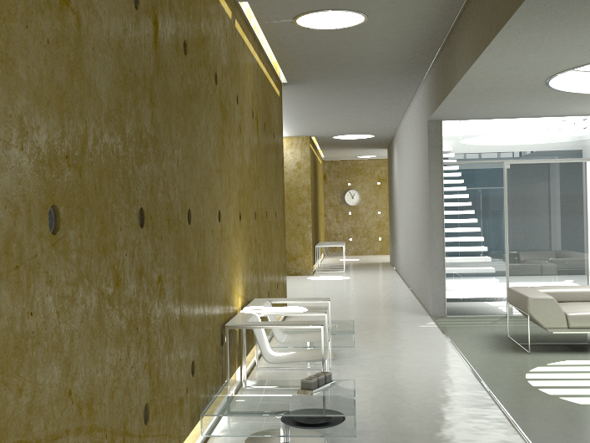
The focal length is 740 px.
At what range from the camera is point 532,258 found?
1010 centimetres

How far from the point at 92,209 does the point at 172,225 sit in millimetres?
1223

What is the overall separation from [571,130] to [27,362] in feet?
30.4

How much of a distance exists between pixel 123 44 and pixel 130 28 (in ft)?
0.46

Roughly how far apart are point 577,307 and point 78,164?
250 inches

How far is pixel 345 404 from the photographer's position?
4474 mm

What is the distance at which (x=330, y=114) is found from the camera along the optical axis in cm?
1376

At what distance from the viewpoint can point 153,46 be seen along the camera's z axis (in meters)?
3.65

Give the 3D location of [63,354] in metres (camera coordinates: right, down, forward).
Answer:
(-0.77, 0.44, 2.44)

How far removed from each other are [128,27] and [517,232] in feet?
25.9

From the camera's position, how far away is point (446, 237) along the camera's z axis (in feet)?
33.5

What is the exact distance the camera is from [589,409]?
5343 millimetres

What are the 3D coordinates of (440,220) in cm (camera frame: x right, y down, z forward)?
(200, -2, 1023)

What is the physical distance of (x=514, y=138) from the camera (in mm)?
10139

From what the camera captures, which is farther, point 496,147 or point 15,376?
point 496,147

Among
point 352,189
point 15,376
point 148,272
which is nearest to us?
point 15,376

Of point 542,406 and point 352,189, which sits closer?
point 542,406

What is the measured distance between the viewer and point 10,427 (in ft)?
6.74

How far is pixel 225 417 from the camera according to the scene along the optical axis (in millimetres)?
4675

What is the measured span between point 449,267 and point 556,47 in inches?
192

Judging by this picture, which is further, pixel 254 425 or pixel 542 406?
pixel 542 406

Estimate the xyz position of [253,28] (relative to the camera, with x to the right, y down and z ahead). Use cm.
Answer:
(-43, -197, 754)

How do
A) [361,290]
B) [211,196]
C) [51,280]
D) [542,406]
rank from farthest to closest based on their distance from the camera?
[361,290] > [542,406] > [211,196] > [51,280]
